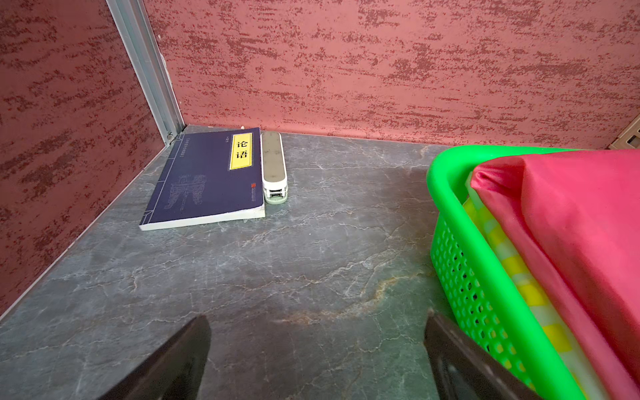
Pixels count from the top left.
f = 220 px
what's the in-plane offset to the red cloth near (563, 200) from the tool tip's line right: 0.154 m; up: 0.023 m
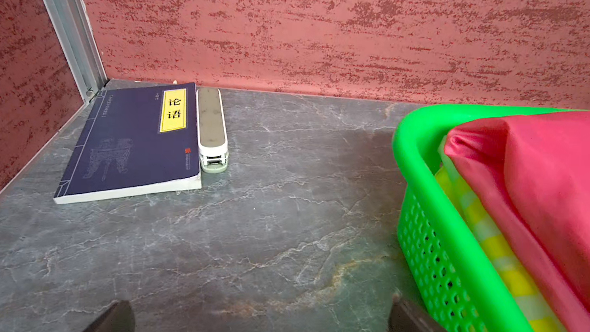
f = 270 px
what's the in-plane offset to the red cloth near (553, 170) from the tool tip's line right: 0.155 m; up: 0.020 m
